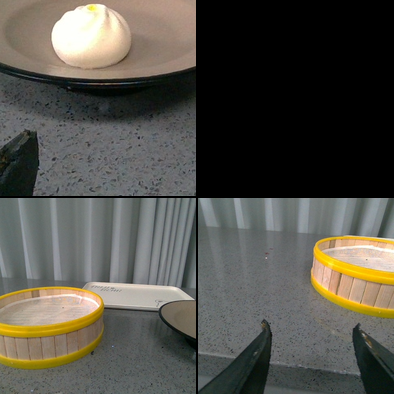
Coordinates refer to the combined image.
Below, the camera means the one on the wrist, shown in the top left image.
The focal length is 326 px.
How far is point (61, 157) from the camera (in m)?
0.190
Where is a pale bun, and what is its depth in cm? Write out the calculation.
Pixel: (91, 36)
Edges: (51, 36), (131, 36)
Size in the image = 131 - 51 = 80 px
Real size ~ 5.7 cm
Distance from the camera = focal length * real size / size in the image = 326 * 5.7 / 80 = 23.2 cm
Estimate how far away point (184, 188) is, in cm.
17.3
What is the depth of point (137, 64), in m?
0.239
